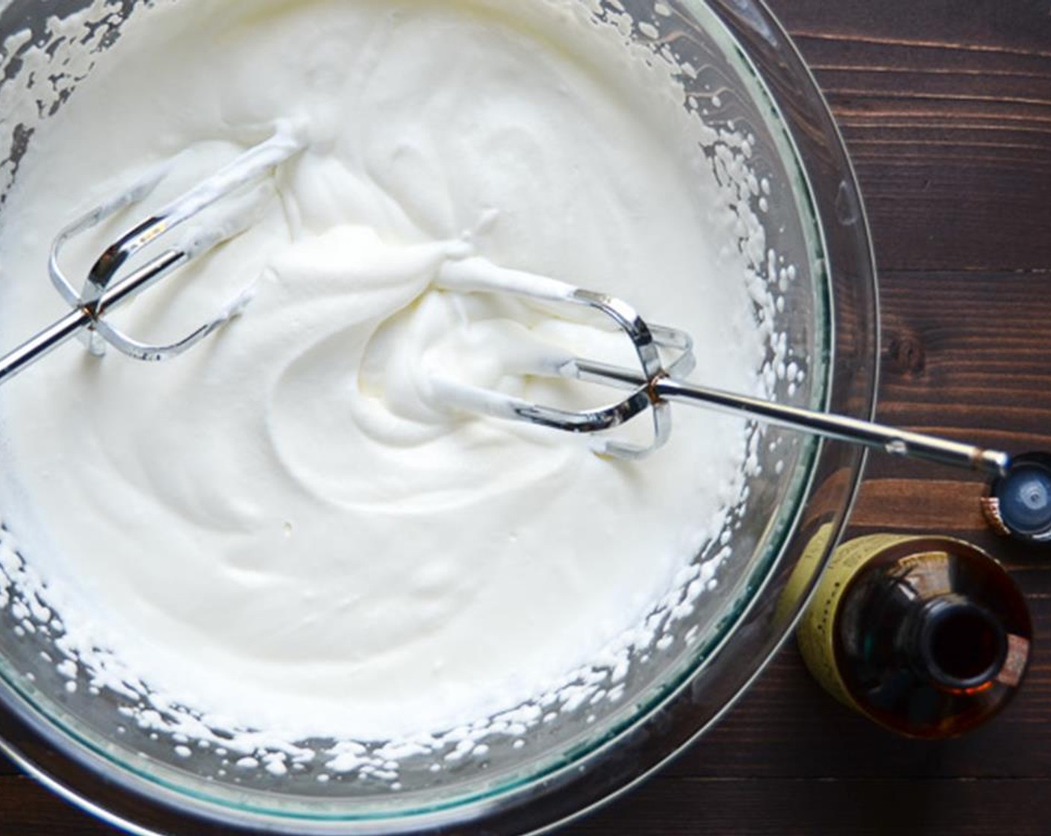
I'd like the distance from the camera to the brown glass bottle. Answer in centimeters. No need to be exact.
57 cm

I'd like the distance from the camera to the bottle neck. Answer in centimeters. No need to be exact.
58 cm

I'd like the distance from the camera to point (670, 583). Answer in centimeters. No need to be exact.
59 cm

I'd like the distance from the camera to the yellow bottle label. Answer in centimeters. No need to be exact.
61 cm

I'd like the distance from the camera to point (307, 428). Answer in centimeters. No need to be exact.
59 cm

